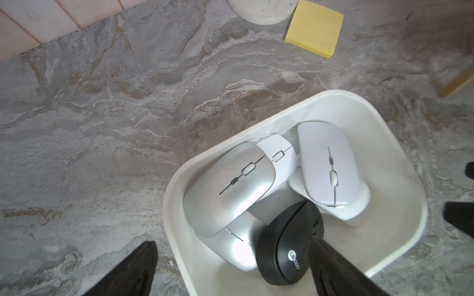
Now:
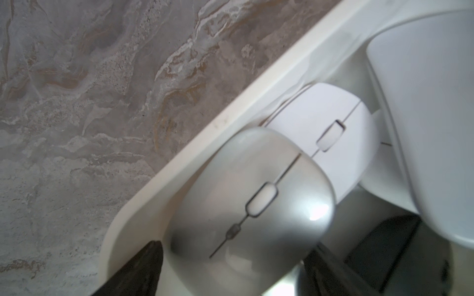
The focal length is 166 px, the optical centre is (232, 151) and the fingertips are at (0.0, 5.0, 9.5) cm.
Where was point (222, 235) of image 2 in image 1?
[229, 182]
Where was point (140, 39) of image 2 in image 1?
[190, 87]
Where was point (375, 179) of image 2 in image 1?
[294, 180]
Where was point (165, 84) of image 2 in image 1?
[199, 114]
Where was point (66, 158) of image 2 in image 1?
[115, 138]
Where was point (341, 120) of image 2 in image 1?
[283, 151]
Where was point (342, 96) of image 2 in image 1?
[285, 141]
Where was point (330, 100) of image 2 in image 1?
[280, 142]
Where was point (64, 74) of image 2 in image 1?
[134, 89]
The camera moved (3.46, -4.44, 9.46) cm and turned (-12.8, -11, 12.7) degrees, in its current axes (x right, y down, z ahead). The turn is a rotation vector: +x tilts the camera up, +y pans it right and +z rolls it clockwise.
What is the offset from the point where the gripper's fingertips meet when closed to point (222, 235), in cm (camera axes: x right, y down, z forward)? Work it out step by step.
Same point in image 1: (229, 182)
Lens distortion: small
Corrected for the turn = (229, 182) rotated by (12.8, 11, -12.7) degrees = (264, 141)
Disparity in y = 141 - 235 = -94 px
Pixels from centre = 141 - 151 = -10 px
Depth = (focal length × move down - pixels from centre × move ahead) / disparity = (166 × (-4.44) - (-10) × 9.46) / (-94) = (-737.04 - (-94.6)) / (-94) = -642.44 / (-94) = 6.8 cm
Right of the camera ≈ -0.4 cm
Down from the camera ≈ 3.2 cm
Offset = (right, down, depth) - fingertips = (-0.4, 3.2, 6.8) - (0.0, 5.0, 9.5) = (-0.4, -1.8, -2.7) cm
Would the fingertips close on that exact spot? no
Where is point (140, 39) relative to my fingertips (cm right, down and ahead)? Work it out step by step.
Same point in image 1: (190, 87)
Lens distortion: small
Corrected for the turn = (190, 87) rotated by (12.8, 11, -12.7) degrees = (202, 52)
Disparity in x = 202 - 140 = 62 px
Pixels from centre = 202 - 232 = -30 px
Depth = (focal length × move right - pixels from centre × move ahead) / disparity = (166 × 3.46 - (-30) × 9.46) / 62 = (574.36 - (-283.8)) / 62 = 858.16 / 62 = 13.8 cm
Right of the camera ≈ -7.7 cm
Down from the camera ≈ -8.8 cm
Offset = (right, down, depth) - fingertips = (-7.7, -8.8, 13.8) - (0.0, 5.0, 9.5) = (-7.7, -13.8, 4.3) cm
Would the fingertips close on that exact spot? no
